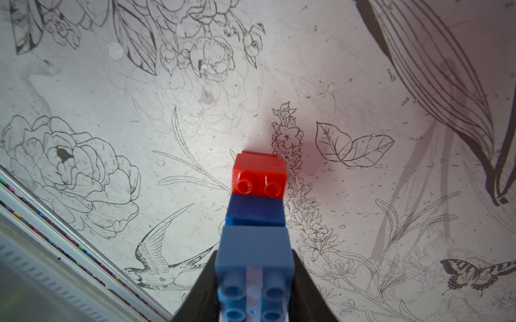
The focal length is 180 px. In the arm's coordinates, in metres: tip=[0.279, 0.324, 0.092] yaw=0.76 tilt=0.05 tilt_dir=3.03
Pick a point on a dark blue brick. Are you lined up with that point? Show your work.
Dark blue brick: pixel (255, 213)
Going straight down, the gripper lands at: (254, 261)
Gap right in the picture ≈ 0.000 m
Gap up in the picture ≈ 0.021 m
Picture right, in the arm's axes = (cos(yaw), sin(yaw)) = (cos(0.76), sin(0.76)) = (0.725, 0.689)
Picture up, in the arm's axes = (-sin(yaw), cos(yaw)) = (-0.689, 0.725)
Move = gap right · picture right + gap up · picture up = 0.000 · (0.725, 0.689) + 0.021 · (-0.689, 0.725) = (-0.014, 0.015) m
Target = tip + move = (0.279, 0.324) + (-0.014, 0.015) = (0.265, 0.339) m
Distance to move = √((-0.014)² + 0.015²) = 0.021 m
Lined up (within 0.02 m)? 0.021 ≥ 0.02, so no
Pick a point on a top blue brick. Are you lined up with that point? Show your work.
Top blue brick: pixel (255, 250)
Going straight down, the gripper lands at: (254, 261)
Gap right in the picture ≈ 0.001 m
Gap up in the picture ≈ 0.020 m
Picture right, in the arm's axes = (cos(yaw), sin(yaw)) = (cos(0.76), sin(0.76)) = (0.725, 0.689)
Picture up, in the arm's axes = (-sin(yaw), cos(yaw)) = (-0.689, 0.725)
Move = gap right · picture right + gap up · picture up = 0.001 · (0.725, 0.689) + 0.020 · (-0.689, 0.725) = (-0.013, 0.015) m
Target = tip + move = (0.279, 0.324) + (-0.013, 0.015) = (0.266, 0.339) m
Distance to move = √((-0.013)² + 0.015²) = 0.01985 m
Lined up (within 0.02 m)? 0.01985 < 0.02, so yes
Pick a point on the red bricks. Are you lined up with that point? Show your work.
Red bricks: pixel (260, 173)
Going straight down, the gripper lands at: (254, 261)
Gap right in the picture ≈ 0.002 m
Gap up in the picture ≈ 0.034 m
Picture right, in the arm's axes = (cos(yaw), sin(yaw)) = (cos(0.76), sin(0.76)) = (0.725, 0.689)
Picture up, in the arm's axes = (-sin(yaw), cos(yaw)) = (-0.689, 0.725)
Move = gap right · picture right + gap up · picture up = 0.002 · (0.725, 0.689) + 0.034 · (-0.689, 0.725) = (-0.022, 0.026) m
Target = tip + move = (0.279, 0.324) + (-0.022, 0.026) = (0.257, 0.350) m
Distance to move = √((-0.022)² + 0.026²) = 0.034 m
Lined up (within 0.02 m)? 0.034 ≥ 0.02, so no
